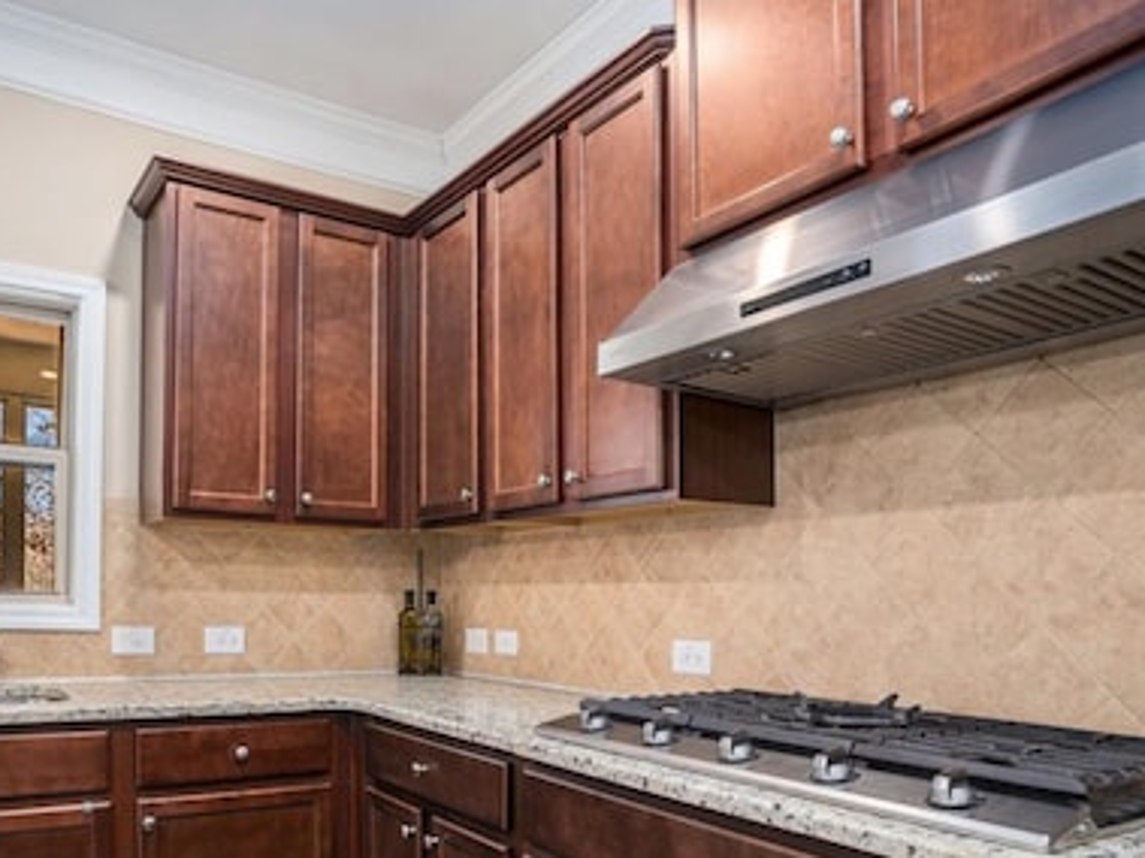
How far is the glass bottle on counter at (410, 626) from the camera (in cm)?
349.8
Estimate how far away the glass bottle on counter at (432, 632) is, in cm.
349.6
